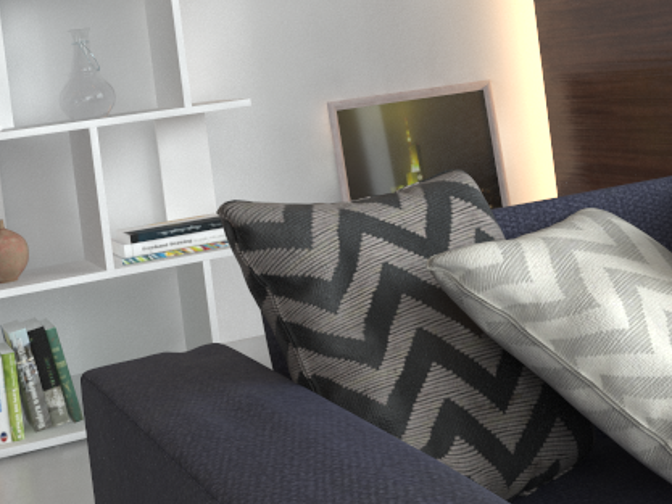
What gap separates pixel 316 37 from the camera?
3938 mm

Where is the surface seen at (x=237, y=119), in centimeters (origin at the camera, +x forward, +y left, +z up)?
(389, 26, 36)

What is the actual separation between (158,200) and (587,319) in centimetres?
247

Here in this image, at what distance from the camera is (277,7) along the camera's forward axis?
12.8 feet

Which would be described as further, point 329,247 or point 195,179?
point 195,179

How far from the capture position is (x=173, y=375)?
162 cm

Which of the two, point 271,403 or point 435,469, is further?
point 271,403

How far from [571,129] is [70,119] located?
4.41 feet

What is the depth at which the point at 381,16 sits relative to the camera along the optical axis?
13.1ft

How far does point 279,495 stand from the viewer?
44.9 inches

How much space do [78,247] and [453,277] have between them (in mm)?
2395

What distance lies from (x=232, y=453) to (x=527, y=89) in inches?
119

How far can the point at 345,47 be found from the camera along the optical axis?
13.0ft

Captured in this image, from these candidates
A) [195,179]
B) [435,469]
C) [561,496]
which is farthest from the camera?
[195,179]

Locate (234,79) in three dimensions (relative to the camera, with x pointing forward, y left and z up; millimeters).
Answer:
(3873, 273, 464)

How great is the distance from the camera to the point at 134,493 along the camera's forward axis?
5.03ft

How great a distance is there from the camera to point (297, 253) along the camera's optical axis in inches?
59.7

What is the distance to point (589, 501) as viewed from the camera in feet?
5.21

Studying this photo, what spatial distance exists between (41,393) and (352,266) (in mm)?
2167

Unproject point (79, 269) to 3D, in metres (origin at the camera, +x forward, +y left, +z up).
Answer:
(3.59, 0.61, -0.03)

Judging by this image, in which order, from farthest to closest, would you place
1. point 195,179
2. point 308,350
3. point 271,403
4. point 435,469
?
1. point 195,179
2. point 308,350
3. point 271,403
4. point 435,469

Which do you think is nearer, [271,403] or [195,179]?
[271,403]

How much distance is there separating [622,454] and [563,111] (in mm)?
2333
